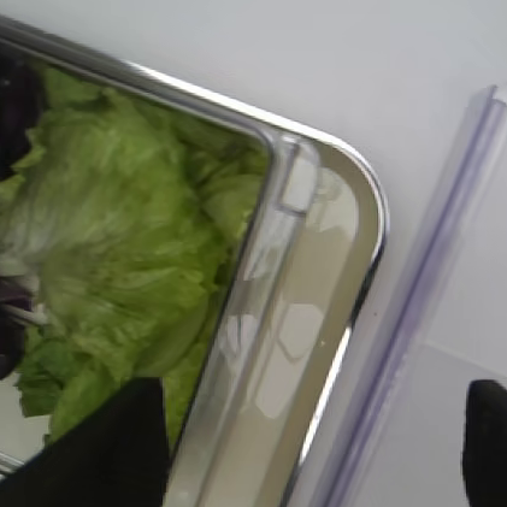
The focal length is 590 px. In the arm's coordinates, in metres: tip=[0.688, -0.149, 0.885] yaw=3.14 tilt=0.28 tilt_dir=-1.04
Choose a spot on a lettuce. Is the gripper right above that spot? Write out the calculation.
Lettuce: pixel (110, 231)
Going straight down, the gripper lands at: (353, 310)
Gap right in the picture ≈ -0.079 m
Gap up in the picture ≈ 0.031 m
Picture right, in the arm's axes = (cos(yaw), sin(yaw)) = (cos(3.14), sin(3.14)) = (-1.000, 0.002)
Picture up, in the arm's axes = (-sin(yaw), cos(yaw)) = (-0.002, -1.000)
Move = gap right × picture right + gap up × picture up = -0.079 × (-1.000, 0.002) + 0.031 × (-0.002, -1.000) = (0.079, -0.031) m
New position = tip + move = (0.688, -0.149) + (0.079, -0.031) = (0.767, -0.180) m
Distance to move = √(0.079² + (-0.031)²) = 0.085 m
Lined up (within 0.02 m)? 0.085 ≥ 0.02, so no
